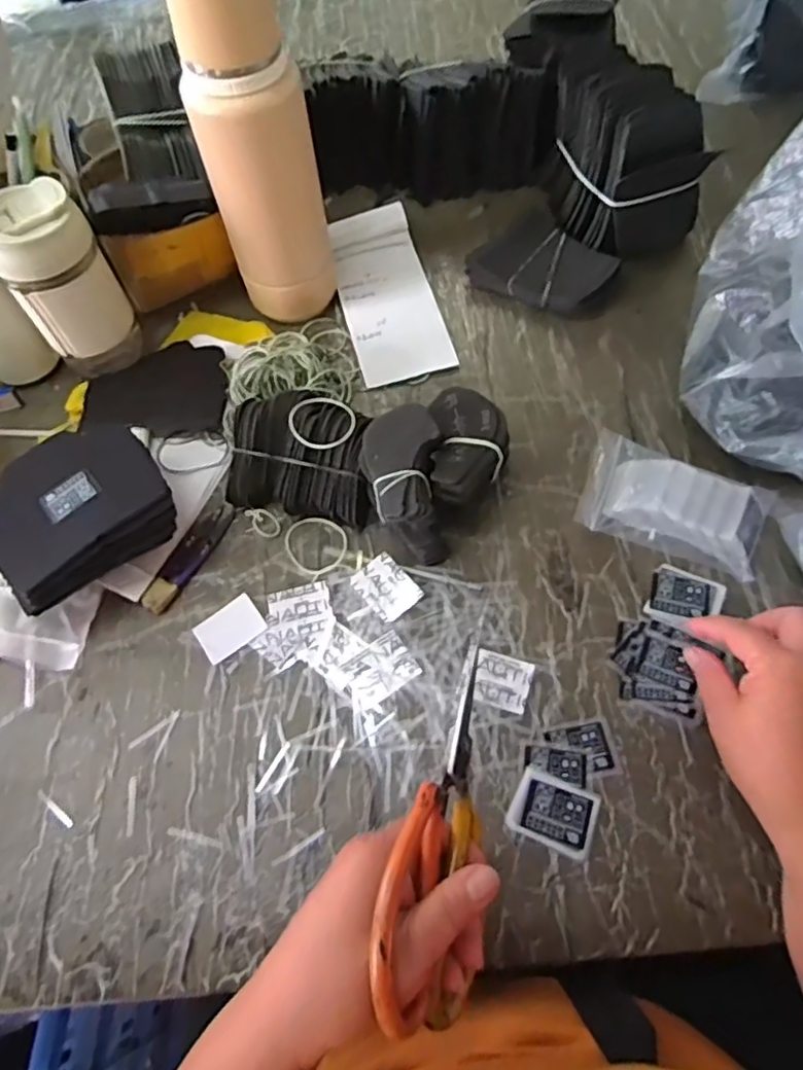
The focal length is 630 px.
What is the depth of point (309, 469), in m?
0.487
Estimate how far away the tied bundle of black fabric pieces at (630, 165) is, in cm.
62.1
